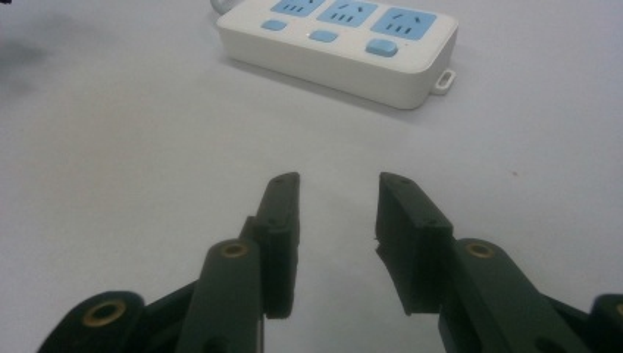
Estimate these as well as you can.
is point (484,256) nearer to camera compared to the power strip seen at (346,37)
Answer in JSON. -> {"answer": true}
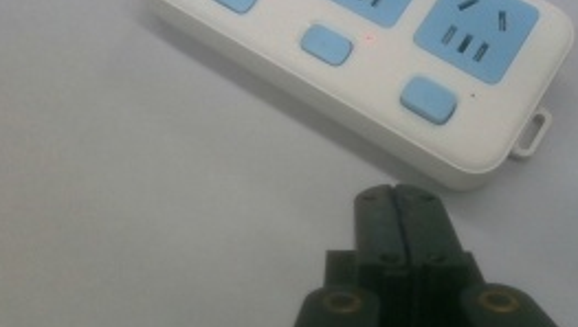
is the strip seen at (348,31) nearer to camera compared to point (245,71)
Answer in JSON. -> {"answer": true}
